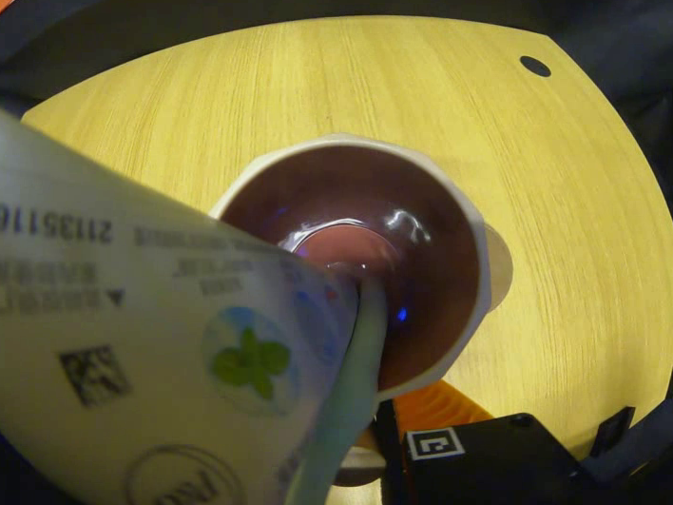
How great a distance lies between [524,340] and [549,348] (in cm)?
3.8

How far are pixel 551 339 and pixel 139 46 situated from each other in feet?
2.47

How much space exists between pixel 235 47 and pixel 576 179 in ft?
1.65

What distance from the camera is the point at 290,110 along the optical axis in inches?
11.70

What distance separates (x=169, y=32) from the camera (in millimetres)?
303

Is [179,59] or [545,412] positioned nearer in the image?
[545,412]

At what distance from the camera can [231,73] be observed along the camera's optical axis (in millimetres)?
310

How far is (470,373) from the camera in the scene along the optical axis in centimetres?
24.5

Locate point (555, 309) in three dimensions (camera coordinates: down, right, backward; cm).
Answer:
(7.2, 22.4, -25.0)

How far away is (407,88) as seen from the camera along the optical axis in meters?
0.30

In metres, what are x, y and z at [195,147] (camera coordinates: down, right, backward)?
(-0.127, -0.158, -0.291)

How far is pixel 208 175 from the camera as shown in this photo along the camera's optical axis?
285mm

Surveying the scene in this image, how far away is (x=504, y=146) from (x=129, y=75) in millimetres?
566

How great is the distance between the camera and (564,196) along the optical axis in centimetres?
26.9

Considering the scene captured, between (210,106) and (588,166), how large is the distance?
19.16 inches

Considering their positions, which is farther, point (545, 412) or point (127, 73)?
point (127, 73)

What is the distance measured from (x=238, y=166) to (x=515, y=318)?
0.33m

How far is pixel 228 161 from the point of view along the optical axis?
0.942 feet

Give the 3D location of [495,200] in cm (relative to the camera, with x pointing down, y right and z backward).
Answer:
(-5.7, 15.9, -27.0)

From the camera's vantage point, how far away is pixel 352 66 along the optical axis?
309 millimetres
